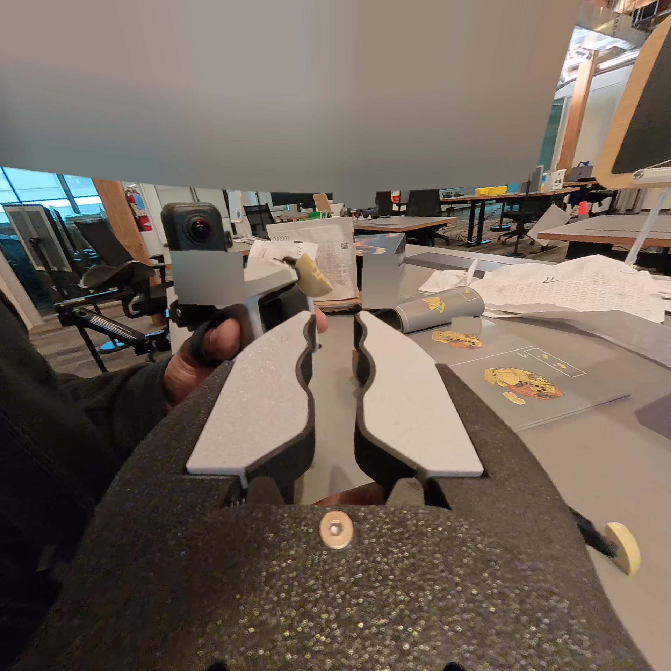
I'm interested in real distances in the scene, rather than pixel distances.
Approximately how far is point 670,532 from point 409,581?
0.692 feet

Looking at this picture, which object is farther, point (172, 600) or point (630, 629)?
point (630, 629)

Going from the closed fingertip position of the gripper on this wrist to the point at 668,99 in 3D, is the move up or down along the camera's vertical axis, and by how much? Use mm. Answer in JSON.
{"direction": "up", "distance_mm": 333}

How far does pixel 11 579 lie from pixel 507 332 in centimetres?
44.6

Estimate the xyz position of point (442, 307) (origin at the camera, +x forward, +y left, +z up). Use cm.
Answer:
(37.3, -14.2, 3.7)

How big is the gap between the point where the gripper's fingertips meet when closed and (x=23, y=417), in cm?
17.0

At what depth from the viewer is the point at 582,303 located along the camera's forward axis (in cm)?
35.4

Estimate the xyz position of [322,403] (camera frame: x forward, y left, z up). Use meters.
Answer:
(0.275, 0.013, -0.067)

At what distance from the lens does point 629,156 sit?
44.7 centimetres

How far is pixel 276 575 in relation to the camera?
0.044 meters

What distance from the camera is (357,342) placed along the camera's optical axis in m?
0.121

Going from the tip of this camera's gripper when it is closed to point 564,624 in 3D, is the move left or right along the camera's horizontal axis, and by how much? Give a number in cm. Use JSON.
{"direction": "right", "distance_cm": 3.3}

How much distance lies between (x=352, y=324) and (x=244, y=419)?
366 mm

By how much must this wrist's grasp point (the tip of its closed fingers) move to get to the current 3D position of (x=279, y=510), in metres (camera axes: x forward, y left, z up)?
(-0.092, 0.010, -0.042)

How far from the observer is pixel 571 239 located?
4.733 feet

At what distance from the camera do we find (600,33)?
3876 millimetres

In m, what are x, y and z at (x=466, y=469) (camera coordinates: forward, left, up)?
(0.064, -0.030, -0.030)

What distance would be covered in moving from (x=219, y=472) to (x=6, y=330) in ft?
0.700

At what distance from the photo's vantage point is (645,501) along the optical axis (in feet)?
0.546

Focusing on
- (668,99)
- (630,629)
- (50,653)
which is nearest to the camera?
(50,653)

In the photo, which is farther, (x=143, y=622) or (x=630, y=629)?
(x=630, y=629)

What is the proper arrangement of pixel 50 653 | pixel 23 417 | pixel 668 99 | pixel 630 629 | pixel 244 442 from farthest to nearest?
1. pixel 668 99
2. pixel 23 417
3. pixel 630 629
4. pixel 244 442
5. pixel 50 653

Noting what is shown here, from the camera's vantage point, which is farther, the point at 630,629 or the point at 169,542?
the point at 630,629

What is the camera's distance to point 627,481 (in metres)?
0.177

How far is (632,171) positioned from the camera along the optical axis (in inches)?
17.48

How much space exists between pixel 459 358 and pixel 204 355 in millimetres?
261

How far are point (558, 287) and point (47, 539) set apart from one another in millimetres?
536
